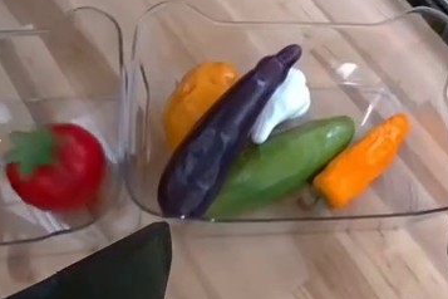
Input: Which direction would be a mistaken instruction for sliding from the carrot @ (364, 158) over to the cucumber @ (279, 162) in this image, left or right?
[A] right
[B] left
Output: A
Input: As a shutter curtain closes across the frame starting from the left, which is hidden last, the eggplant @ (225, 131) or the carrot @ (364, 158)?
[A] the eggplant
[B] the carrot
Output: B
